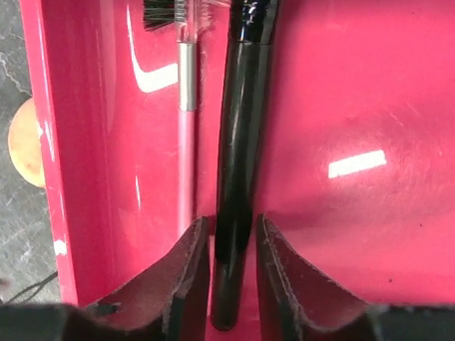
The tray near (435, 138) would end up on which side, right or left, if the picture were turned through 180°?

left

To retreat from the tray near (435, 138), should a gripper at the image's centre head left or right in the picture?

left

